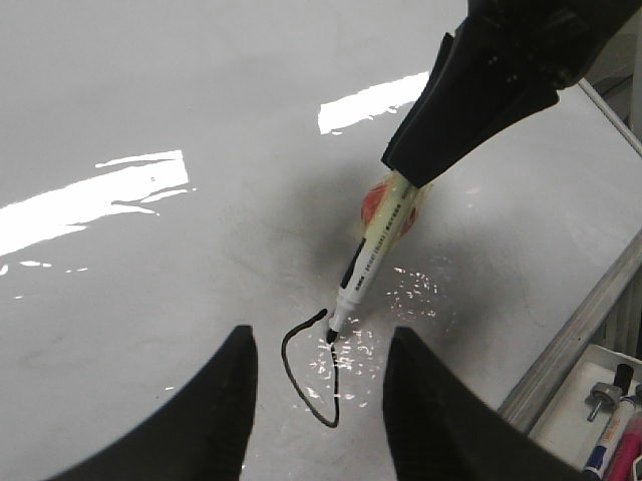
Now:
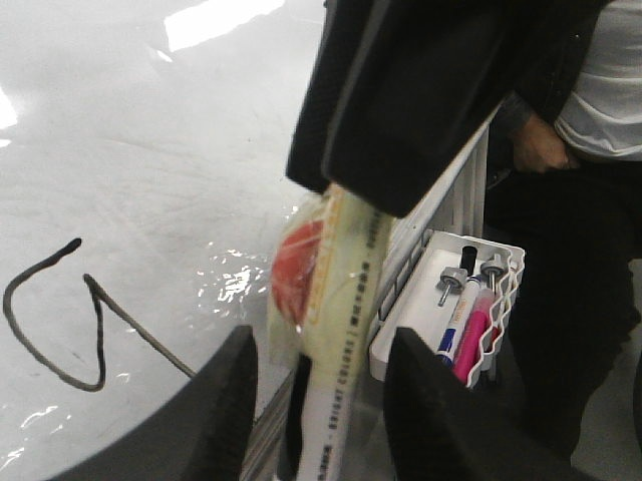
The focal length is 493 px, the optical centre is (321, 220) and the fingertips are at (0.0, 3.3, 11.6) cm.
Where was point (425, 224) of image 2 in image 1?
[589, 338]
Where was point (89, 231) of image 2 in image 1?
[332, 305]
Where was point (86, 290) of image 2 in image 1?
[329, 348]
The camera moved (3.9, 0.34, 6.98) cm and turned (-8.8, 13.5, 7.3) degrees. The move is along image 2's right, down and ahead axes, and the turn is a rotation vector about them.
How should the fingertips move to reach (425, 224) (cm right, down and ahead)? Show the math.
Same point in image 1: (589, 338)
Lens distortion: small, but the shift is too small to rely on once the turn is undone
Depth by eye ≈ 34.0 cm
Right of the camera = (x - centre x) × depth / focal length = (425 - 321) × 34.0 / 493 = 7.2 cm
Down from the camera = (y - centre y) × depth / focal length = (224 - 220) × 34.0 / 493 = 0.3 cm
From the fingertips = (right, down, depth) - fingertips = (7.2, 0.3, 34.0) - (0.0, 3.3, 11.6) = (7.2, -3.0, 22.4) cm
Would closing now pinch that exact spot? no
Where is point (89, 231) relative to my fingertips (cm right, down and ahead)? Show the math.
Same point in image 1: (332, 305)
Lens distortion: small
Corrected for the turn = (332, 305) rotated by (8.8, -13.5, -7.3) degrees = (221, 235)
Shift in x = 221 - 89 = 132 px
Pixels from centre = 221 - 321 = -100 px
Depth = (focal length × move right - pixels from centre × move ahead) / shift = (493 × 3.9 - (-100) × 6.98) / 132 = (1922.7 - (-698)) / 132 = 2620.7 / 132 = 19.9 cm
Right of the camera = (x - centre x) × depth / focal length = (89 - 321) × 19.9 / 493 = -9.4 cm
Down from the camera = (y - centre y) × depth / focal length = (231 - 220) × 19.9 / 493 = 0.4 cm
From the fingertips = (right, down, depth) - fingertips = (-9.4, 0.4, 19.9) - (0.0, 3.3, 11.6) = (-9.4, -2.9, 8.3) cm
Would closing now pinch that exact spot? no
